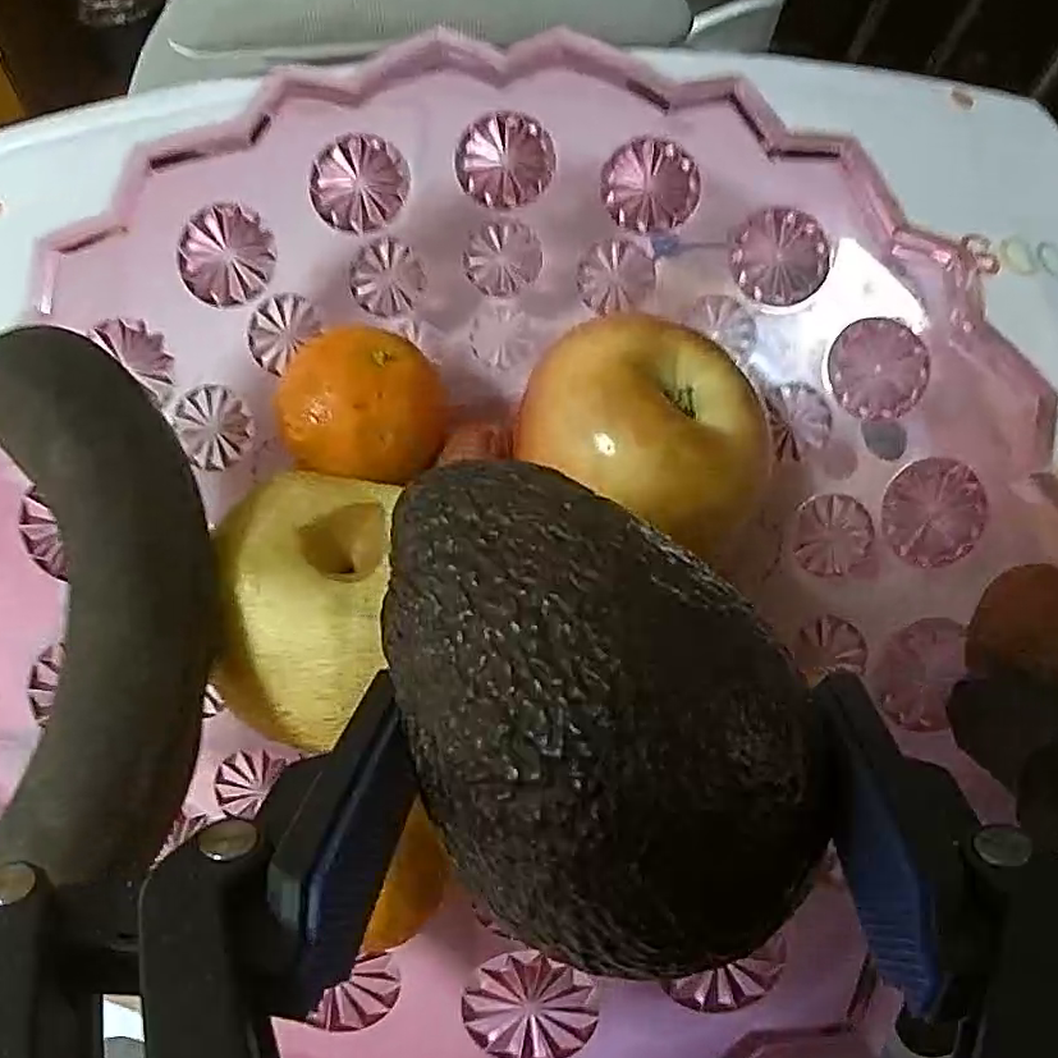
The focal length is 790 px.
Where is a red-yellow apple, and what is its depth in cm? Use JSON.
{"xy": [641, 417], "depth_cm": 16.6}
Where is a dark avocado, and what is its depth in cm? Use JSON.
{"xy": [596, 722], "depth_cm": 8.3}
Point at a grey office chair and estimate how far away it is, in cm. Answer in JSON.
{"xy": [420, 5], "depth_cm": 26.9}
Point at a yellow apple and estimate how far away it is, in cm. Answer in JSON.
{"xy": [305, 594], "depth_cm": 14.3}
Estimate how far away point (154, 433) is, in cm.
14.0
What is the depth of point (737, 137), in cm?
20.7
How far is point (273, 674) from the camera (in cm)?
14.0
